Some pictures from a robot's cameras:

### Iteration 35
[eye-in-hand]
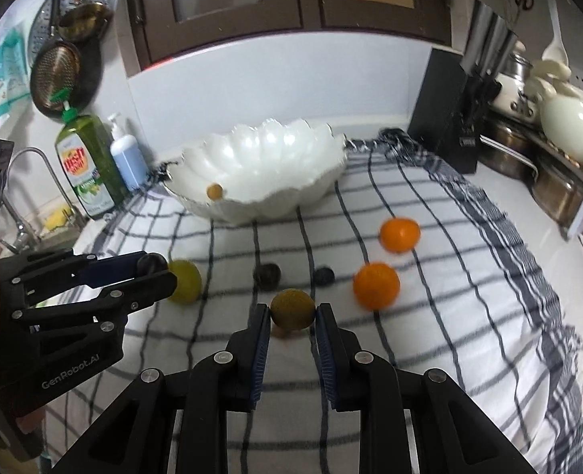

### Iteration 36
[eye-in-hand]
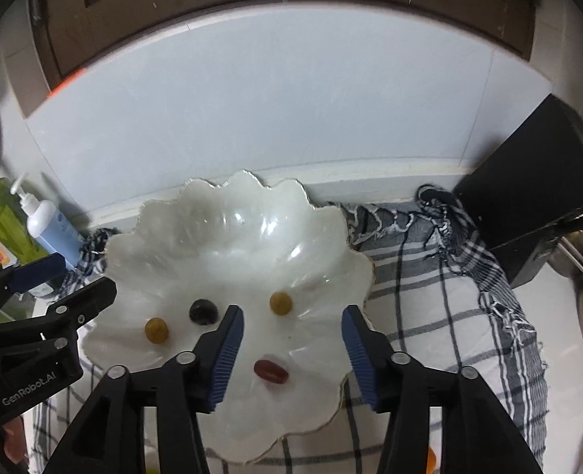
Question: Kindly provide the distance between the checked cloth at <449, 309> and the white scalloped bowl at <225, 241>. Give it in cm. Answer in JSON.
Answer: {"result_cm": 27.1}

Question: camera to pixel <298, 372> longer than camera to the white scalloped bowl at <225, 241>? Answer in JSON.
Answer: {"result": false}

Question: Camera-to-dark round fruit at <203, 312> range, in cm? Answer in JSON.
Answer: {"result_cm": 21.8}

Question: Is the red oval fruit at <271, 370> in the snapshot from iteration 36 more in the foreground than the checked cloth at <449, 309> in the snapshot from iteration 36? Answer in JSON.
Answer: {"result": true}

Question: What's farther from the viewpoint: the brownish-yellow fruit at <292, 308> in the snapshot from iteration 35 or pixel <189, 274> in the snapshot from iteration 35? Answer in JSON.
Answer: {"result": "pixel <189, 274> in the snapshot from iteration 35"}

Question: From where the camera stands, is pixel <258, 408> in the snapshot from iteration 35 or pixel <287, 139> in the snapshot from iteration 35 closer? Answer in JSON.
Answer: {"result": "pixel <258, 408> in the snapshot from iteration 35"}

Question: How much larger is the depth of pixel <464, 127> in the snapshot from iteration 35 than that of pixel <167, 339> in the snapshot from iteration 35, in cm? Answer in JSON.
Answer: {"result_cm": 11.0}

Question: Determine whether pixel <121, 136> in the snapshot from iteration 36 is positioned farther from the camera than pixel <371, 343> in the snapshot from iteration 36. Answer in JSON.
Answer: {"result": true}

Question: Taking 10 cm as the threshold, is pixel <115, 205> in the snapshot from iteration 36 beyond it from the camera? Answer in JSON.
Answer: {"result": true}

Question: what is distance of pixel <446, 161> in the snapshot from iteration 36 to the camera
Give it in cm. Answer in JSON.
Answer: {"result_cm": 30.0}

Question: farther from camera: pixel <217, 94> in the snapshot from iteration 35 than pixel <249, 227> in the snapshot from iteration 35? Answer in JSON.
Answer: {"result": true}

